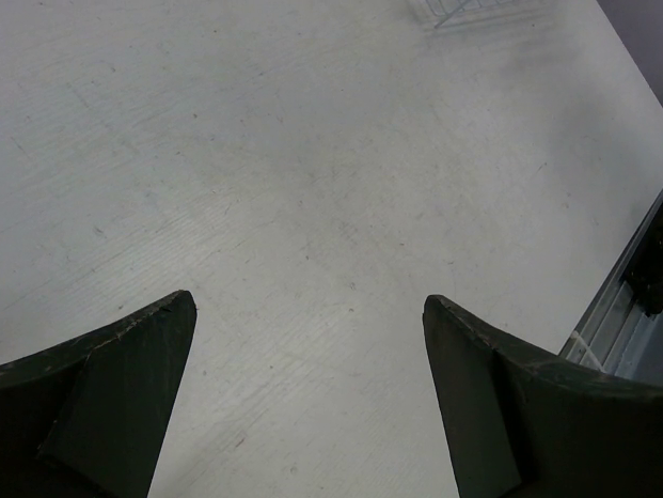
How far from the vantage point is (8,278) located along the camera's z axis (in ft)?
0.793

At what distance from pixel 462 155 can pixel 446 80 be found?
0.284 feet

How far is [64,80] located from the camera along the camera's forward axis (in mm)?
281

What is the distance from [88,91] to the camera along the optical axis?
28.6cm

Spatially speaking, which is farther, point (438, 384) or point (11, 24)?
point (11, 24)

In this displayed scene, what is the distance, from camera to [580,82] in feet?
1.918

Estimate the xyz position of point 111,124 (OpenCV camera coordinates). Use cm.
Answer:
(-15.4, -8.7, 28.9)

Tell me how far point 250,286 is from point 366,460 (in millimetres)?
160

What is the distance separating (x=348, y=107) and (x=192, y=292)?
220 millimetres

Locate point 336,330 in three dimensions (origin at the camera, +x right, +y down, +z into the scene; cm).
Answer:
(0.4, 6.5, 33.2)

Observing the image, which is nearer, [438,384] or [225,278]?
[438,384]

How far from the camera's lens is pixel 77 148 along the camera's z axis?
27.5 centimetres

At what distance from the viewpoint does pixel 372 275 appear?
359mm

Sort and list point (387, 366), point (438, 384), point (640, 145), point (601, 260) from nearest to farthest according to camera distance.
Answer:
point (438, 384)
point (387, 366)
point (601, 260)
point (640, 145)

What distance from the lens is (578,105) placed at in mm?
569

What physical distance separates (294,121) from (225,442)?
255 mm

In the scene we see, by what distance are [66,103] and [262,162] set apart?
0.139 m

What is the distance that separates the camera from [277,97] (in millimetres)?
356

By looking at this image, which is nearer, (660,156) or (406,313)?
(406,313)

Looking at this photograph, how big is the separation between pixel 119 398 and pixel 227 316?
20.2cm

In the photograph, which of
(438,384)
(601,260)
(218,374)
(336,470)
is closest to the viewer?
(438,384)

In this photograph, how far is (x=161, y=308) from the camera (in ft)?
0.405

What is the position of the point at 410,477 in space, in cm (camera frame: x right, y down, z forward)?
(6.3, 18.3, 33.3)
